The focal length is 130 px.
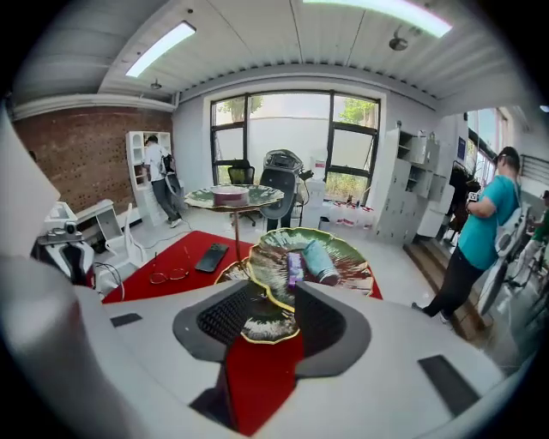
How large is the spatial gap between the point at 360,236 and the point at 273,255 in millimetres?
2440

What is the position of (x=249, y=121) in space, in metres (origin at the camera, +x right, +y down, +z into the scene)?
(-0.526, -2.072, 2.371)

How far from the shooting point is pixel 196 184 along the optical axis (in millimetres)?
3002

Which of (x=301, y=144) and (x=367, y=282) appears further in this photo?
(x=301, y=144)

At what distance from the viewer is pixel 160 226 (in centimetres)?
214.5

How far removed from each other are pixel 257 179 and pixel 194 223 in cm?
164.1

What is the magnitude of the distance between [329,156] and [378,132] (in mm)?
1086

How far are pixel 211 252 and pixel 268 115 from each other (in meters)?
2.875

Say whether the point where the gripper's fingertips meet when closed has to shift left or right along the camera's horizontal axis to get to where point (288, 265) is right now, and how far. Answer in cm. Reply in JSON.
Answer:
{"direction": "right", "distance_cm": 3.1}

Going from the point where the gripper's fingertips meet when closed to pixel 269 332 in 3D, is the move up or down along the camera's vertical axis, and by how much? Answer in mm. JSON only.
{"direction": "down", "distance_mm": 171}

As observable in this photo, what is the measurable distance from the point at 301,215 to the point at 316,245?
1602 millimetres

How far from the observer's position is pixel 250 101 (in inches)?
86.11

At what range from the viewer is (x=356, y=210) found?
6.768ft

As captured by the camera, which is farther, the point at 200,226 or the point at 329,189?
the point at 329,189

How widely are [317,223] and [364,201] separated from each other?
3.941 feet

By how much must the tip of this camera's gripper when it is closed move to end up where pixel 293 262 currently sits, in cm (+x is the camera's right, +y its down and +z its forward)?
(4.0, 2.0, 9.8)

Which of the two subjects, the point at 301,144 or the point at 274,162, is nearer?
the point at 274,162

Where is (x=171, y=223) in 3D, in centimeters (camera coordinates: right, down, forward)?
(-209.7, 10.4, 225.0)

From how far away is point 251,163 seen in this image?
274.8 centimetres

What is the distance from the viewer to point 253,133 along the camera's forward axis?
248.0cm

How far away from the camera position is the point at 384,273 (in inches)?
50.58

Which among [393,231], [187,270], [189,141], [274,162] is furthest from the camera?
[189,141]

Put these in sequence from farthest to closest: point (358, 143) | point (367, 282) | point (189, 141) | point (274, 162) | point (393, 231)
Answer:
point (189, 141) → point (358, 143) → point (393, 231) → point (274, 162) → point (367, 282)

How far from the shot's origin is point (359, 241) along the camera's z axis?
193.1 cm

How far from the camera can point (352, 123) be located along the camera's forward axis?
6.295ft

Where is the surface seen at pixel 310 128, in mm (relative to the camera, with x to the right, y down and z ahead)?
(717, -1745, 2169)

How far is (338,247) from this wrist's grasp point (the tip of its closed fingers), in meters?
0.189
